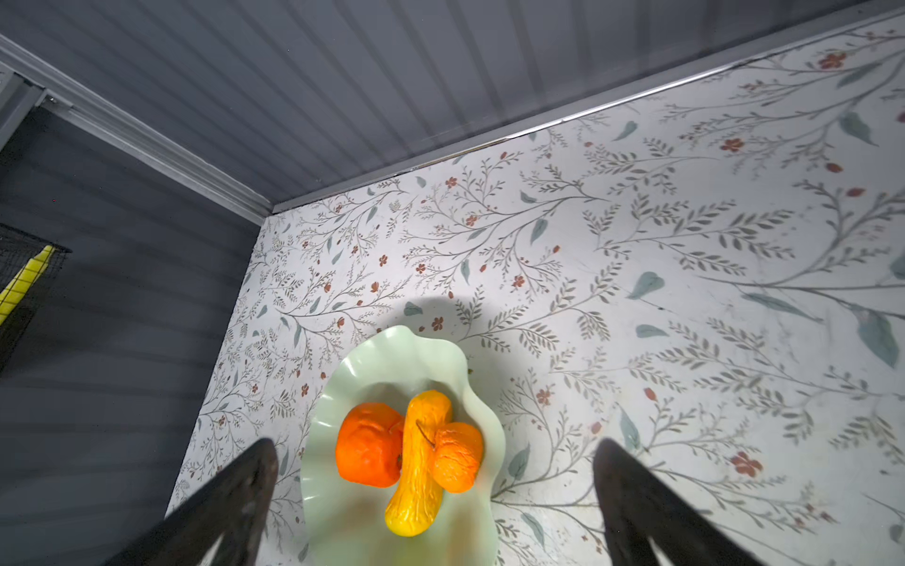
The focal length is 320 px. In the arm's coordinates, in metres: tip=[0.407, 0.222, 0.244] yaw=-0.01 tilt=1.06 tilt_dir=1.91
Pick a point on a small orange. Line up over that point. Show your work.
Small orange: pixel (369, 445)
Where the gripper would land: (574, 456)
Gap right in the picture ≈ -0.172 m
Gap up in the picture ≈ 0.010 m
Picture right, in the arm's axes = (cos(yaw), sin(yaw)) = (cos(-0.01), sin(-0.01)) = (1.000, -0.010)
Picture up, in the arm's axes = (-sin(yaw), cos(yaw)) = (0.010, 1.000)
Move = gap right × picture right + gap up × picture up = -0.172 × (1.000, -0.010) + 0.010 × (0.010, 1.000) = (-0.172, 0.012) m
New position = tip + move = (0.407, 0.222) + (-0.172, 0.012) = (0.235, 0.234) m
Length of the move = √((-0.172)² + 0.012²) = 0.172 m
Lined up before the move (within 0.02 m)? 0.172 ≥ 0.02, so no
